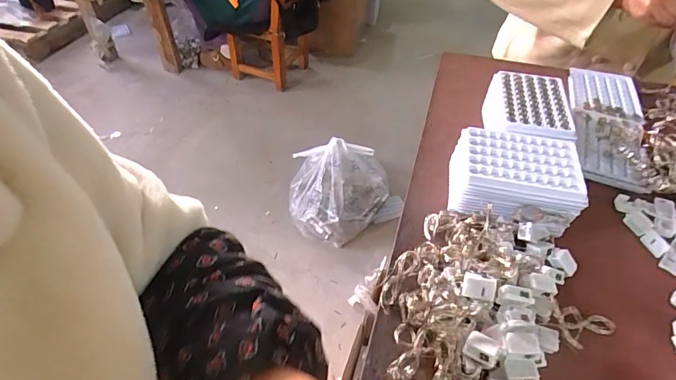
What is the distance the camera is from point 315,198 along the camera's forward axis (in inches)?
52.31

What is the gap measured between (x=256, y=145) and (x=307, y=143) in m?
0.204

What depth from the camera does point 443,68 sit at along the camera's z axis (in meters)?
0.724

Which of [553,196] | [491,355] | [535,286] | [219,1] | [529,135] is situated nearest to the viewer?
[491,355]

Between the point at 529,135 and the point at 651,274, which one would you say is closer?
the point at 651,274

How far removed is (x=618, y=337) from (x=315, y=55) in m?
2.048

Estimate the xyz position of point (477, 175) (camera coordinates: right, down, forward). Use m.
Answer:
(0.148, -0.015, 0.446)

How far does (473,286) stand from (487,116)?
1.103ft

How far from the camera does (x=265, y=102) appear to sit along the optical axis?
1.849 metres

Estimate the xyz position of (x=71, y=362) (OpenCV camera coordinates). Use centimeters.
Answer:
(-12.0, 7.8, 19.2)

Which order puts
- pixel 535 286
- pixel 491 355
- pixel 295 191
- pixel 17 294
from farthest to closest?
pixel 295 191 > pixel 535 286 > pixel 491 355 > pixel 17 294

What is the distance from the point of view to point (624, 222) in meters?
0.487

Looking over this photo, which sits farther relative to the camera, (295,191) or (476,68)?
(295,191)

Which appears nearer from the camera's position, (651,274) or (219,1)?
(651,274)

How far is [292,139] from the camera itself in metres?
1.690

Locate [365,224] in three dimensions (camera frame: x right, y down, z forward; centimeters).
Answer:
(8.7, 11.1, 134.5)

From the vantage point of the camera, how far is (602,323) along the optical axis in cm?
40.4

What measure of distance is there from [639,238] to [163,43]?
198.3 centimetres

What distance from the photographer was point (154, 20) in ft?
6.196

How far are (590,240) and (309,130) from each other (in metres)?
1.319

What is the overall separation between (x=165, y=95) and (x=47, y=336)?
198.6cm

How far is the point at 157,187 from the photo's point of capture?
1.073 ft

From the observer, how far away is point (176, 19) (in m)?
2.048
